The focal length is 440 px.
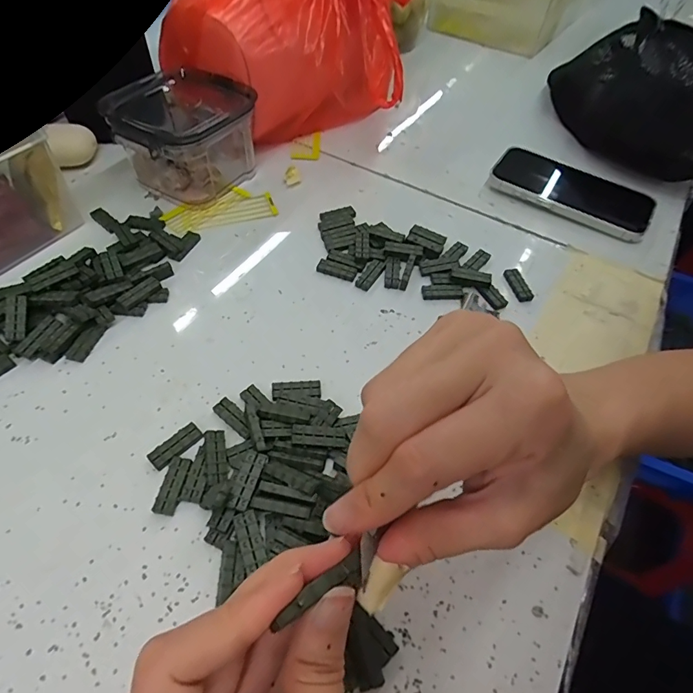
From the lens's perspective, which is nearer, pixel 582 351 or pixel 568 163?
pixel 582 351

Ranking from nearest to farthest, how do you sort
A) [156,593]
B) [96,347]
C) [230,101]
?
[156,593], [96,347], [230,101]

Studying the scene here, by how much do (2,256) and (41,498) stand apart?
0.215 m

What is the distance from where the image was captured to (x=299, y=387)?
291 mm

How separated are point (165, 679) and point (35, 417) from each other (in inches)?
9.06

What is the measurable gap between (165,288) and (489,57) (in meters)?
0.622

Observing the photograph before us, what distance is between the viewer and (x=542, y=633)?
22.2 cm

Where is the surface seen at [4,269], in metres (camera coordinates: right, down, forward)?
(-0.276, -0.062, 0.351)

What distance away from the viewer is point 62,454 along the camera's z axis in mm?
262

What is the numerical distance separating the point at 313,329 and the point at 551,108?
0.466m

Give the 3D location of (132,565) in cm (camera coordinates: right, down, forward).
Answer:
(-11.2, 11.4, 22.8)

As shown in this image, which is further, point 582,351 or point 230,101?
point 230,101

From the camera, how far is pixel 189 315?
1.079 feet

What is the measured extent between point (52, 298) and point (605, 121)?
55.1cm

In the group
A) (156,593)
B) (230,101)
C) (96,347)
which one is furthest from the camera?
(230,101)

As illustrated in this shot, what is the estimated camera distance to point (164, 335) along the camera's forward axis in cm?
31.8

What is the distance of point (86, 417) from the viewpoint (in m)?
0.277

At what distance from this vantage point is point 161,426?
27.5 cm

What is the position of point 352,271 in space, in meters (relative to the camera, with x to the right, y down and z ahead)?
(0.005, -0.062, 0.361)

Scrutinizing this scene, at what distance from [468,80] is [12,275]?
67.2cm

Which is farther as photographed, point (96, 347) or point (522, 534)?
point (96, 347)

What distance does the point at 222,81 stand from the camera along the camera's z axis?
1.336 ft

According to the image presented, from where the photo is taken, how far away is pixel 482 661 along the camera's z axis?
0.213m
